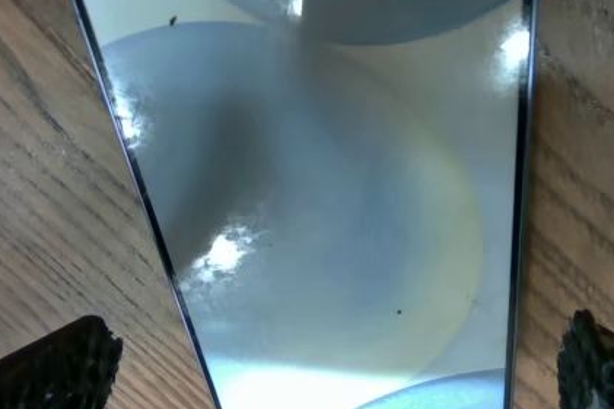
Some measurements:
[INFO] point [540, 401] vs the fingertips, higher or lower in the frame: Lower.
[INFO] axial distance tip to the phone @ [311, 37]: 0.8cm.
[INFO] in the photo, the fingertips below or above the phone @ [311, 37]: Below.
